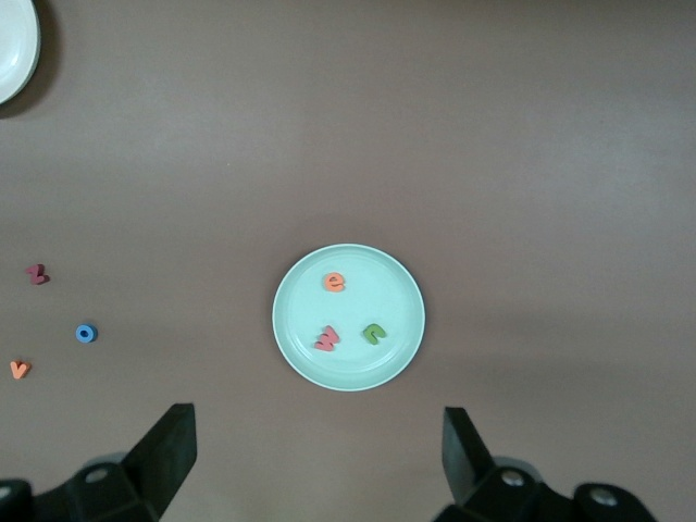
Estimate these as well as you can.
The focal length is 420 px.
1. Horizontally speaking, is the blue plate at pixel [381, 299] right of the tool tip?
Yes.
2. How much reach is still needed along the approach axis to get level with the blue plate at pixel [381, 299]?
15.6 in or so.
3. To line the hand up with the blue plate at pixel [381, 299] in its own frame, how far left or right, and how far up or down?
The gripper should go 2.2 in to the right and 1.4 in down.
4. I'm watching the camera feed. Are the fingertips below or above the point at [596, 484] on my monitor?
In the 2D image, the fingertips are above the point at [596, 484].
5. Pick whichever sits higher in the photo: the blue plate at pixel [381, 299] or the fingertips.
The blue plate at pixel [381, 299] is higher in the photo.
